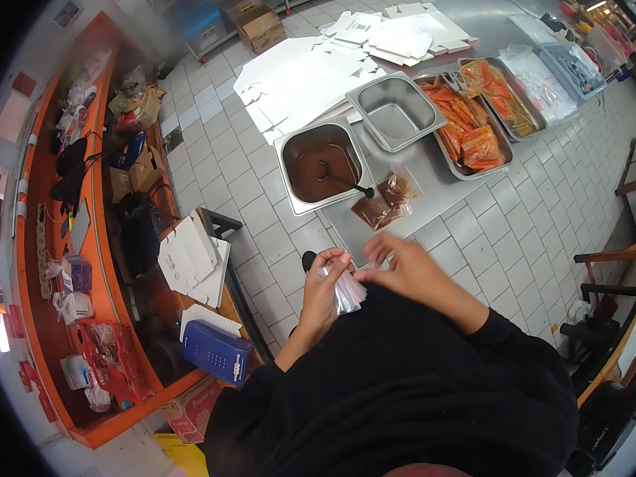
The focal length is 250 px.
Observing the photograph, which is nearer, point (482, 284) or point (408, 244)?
point (408, 244)

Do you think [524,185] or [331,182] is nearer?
[331,182]

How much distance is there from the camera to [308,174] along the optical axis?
0.54 meters

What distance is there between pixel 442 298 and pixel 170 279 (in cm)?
114.3

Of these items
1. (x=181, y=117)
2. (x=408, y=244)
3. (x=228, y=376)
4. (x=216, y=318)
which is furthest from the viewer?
(x=181, y=117)

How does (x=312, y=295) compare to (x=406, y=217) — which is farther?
(x=406, y=217)

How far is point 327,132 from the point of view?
53.9 cm

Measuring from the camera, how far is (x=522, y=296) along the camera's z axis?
1.16 metres

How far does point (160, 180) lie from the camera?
4.775 feet

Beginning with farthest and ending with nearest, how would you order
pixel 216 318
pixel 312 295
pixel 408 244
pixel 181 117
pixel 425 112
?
pixel 181 117 > pixel 216 318 > pixel 425 112 > pixel 312 295 > pixel 408 244

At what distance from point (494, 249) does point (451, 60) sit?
3.796 ft

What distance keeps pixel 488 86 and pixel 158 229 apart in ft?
5.61

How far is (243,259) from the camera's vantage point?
4.823ft

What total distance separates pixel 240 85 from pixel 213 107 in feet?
4.33

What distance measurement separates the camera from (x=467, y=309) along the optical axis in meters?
0.28

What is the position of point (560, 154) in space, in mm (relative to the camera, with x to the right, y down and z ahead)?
(1999, -705, 1177)

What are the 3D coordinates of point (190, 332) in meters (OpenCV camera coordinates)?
(-0.538, 0.389, 0.866)

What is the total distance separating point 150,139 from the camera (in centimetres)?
151.2

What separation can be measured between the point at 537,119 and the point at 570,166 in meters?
1.62

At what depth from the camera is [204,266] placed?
99.0 centimetres

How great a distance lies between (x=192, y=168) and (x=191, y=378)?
1.40 metres

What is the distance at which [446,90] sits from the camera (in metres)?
0.51

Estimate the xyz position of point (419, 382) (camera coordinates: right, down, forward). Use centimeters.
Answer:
(8.0, 12.1, 16.4)
